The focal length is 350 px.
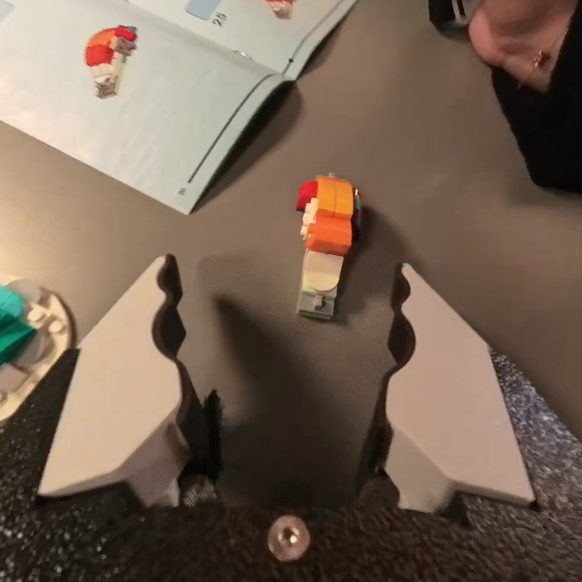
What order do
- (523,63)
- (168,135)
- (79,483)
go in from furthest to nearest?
(523,63) → (168,135) → (79,483)

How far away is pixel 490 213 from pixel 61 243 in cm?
23.1

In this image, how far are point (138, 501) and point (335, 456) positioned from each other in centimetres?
9.6

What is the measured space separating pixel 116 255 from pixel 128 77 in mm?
107

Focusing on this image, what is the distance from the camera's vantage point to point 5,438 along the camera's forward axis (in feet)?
0.213

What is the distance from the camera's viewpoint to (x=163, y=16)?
0.235 m

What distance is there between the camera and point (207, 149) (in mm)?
186

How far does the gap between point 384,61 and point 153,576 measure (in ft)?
0.983

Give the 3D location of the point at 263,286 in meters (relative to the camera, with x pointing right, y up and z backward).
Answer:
(-0.014, 0.002, -0.168)

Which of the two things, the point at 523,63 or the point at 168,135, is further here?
the point at 523,63

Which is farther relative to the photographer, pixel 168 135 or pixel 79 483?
pixel 168 135

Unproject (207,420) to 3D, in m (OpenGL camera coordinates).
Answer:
(-0.034, -0.053, -0.141)

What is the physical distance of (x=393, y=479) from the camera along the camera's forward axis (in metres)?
0.071

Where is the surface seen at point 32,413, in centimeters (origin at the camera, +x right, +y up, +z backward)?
(-5.3, -2.5, -7.0)

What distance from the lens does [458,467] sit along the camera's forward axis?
6.3cm

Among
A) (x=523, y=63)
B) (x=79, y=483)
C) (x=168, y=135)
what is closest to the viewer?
(x=79, y=483)

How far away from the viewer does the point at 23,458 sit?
0.203ft

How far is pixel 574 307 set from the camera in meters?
0.189

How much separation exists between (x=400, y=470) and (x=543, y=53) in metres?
0.287

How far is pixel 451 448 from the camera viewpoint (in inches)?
2.60

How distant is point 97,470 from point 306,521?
3.8 centimetres

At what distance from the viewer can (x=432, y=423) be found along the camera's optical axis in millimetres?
71
